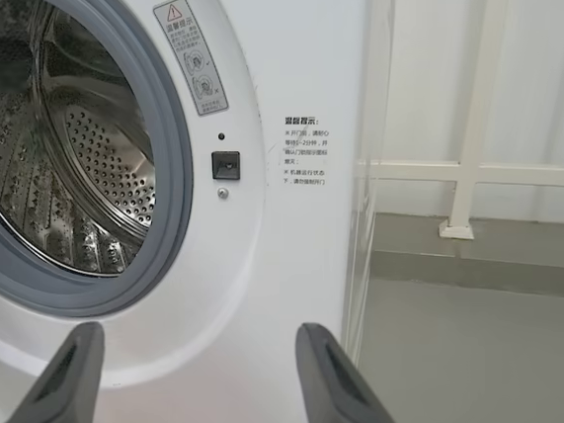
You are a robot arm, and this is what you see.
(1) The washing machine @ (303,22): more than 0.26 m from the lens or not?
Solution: Yes.
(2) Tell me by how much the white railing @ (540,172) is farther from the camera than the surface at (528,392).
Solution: 0.40 m.
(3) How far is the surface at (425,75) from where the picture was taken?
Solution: 1.27 m.
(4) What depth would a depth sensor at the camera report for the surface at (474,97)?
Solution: 1.21 m.
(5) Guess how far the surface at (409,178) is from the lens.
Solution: 1.29 m.
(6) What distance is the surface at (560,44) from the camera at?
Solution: 1.22 m.
